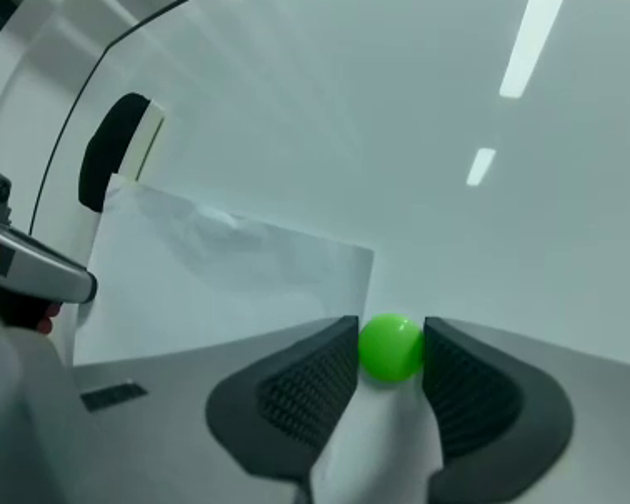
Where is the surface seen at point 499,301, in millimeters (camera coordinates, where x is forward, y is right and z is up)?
(94, 79, -26)

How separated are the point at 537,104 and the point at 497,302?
0.110m

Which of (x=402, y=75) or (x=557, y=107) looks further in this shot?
(x=402, y=75)

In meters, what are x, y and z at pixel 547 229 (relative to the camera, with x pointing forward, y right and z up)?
(0.084, 0.104, 0.004)

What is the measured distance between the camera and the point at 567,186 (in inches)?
3.10

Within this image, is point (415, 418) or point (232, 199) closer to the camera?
point (415, 418)

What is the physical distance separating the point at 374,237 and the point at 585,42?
197mm

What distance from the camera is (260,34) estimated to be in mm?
184

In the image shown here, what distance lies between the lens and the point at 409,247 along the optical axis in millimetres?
114

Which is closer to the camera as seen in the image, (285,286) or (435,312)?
(435,312)

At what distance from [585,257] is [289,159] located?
0.556 ft

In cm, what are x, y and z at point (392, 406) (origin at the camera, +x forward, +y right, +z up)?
(11.3, 3.2, -7.5)

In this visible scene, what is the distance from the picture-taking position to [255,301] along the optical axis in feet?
0.488

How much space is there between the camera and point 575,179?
3.01 inches

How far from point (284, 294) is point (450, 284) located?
8.5cm

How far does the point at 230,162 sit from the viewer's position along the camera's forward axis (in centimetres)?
17.0

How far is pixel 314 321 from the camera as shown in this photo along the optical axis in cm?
13.4

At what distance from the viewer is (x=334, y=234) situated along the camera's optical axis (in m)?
0.131

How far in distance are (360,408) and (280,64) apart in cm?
22.9

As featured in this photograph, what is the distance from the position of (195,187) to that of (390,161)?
142 mm

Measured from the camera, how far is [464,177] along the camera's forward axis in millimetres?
103
